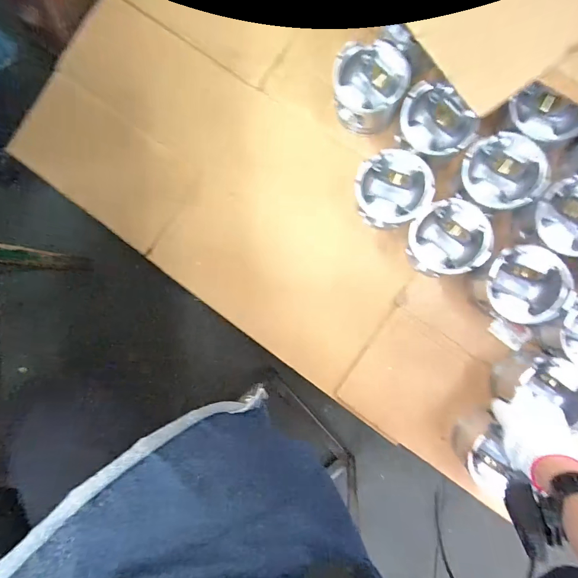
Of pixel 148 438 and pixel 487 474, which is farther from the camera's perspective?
pixel 487 474

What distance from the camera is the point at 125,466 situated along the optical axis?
0.331 m

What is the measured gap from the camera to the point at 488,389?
0.591 metres

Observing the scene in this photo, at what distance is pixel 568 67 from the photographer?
497 mm

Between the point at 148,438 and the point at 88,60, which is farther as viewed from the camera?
the point at 88,60

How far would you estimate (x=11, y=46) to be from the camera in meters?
0.859

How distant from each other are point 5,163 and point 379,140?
86.1cm

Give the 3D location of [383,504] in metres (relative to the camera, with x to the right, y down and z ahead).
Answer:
(0.196, 0.447, 0.746)

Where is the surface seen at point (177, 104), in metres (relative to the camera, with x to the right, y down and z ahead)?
(-0.208, -0.345, 0.672)

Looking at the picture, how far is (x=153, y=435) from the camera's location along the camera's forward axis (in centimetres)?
35.1

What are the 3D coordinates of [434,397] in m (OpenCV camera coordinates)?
(0.252, 0.187, 0.623)

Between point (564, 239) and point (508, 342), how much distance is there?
0.193 meters

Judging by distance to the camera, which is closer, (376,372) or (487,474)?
(487,474)

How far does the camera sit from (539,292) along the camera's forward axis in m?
0.541

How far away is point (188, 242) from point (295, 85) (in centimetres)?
35.6

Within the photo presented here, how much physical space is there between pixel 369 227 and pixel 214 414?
16.20 inches

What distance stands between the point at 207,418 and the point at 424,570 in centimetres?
61.7

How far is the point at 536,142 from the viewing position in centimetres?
52.5

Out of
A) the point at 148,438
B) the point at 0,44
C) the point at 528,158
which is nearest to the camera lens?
the point at 148,438

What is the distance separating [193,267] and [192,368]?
0.831ft

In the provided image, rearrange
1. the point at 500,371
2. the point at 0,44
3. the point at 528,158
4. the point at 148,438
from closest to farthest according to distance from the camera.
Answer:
1. the point at 148,438
2. the point at 528,158
3. the point at 500,371
4. the point at 0,44

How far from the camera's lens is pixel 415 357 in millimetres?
628

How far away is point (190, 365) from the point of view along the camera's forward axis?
2.667 ft
